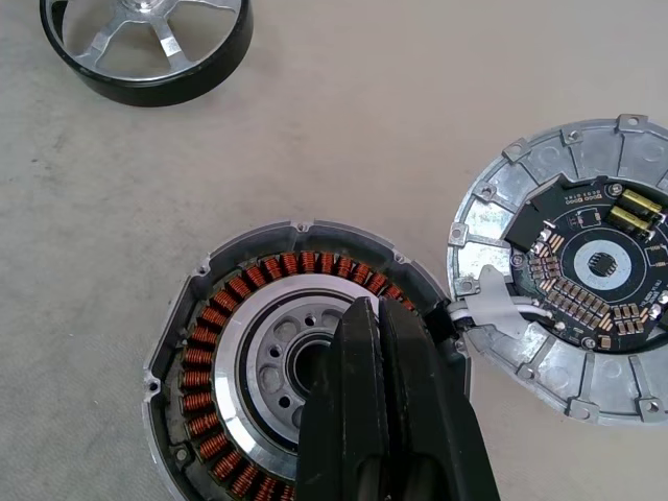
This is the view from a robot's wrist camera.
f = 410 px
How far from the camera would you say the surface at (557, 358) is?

0.115 m

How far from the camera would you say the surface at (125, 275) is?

0.139 m

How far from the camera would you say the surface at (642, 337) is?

0.114 m

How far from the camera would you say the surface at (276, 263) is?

0.126 m

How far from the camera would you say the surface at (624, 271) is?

0.117 m

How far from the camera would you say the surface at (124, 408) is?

0.120 m

